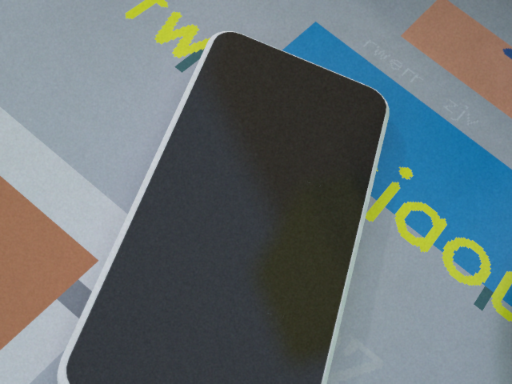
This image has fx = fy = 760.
Q: Judging from the image, how far is the surface at (x=193, y=266) from the surface at (x=446, y=353)? [meters] Answer in a sentence.
A: The distance from the surface at (x=193, y=266) to the surface at (x=446, y=353) is 0.09 meters.
Q: between the surface at (x=166, y=93) and the surface at (x=136, y=262) which is further from camera
Answer in a sentence.
A: For the surface at (x=166, y=93) versus the surface at (x=136, y=262), the deeper object is the surface at (x=166, y=93).
Q: What distance is the surface at (x=446, y=353) from the camera at? [meters] Answer in a sentence.
A: In this image, the depth of the surface at (x=446, y=353) is roughly 0.25 meters.
Q: For this photo, is the surface at (x=374, y=102) or the surface at (x=140, y=324) closer to the camera? Answer in a sentence.
A: Of the surface at (x=140, y=324) and the surface at (x=374, y=102), the one nearer the lens is the surface at (x=140, y=324).
Q: Could you figure out which of the surface at (x=193, y=266) and the surface at (x=490, y=88) is farther away? Answer in a sentence.
A: Between the surface at (x=193, y=266) and the surface at (x=490, y=88), the one lying at greater depth is the surface at (x=490, y=88).
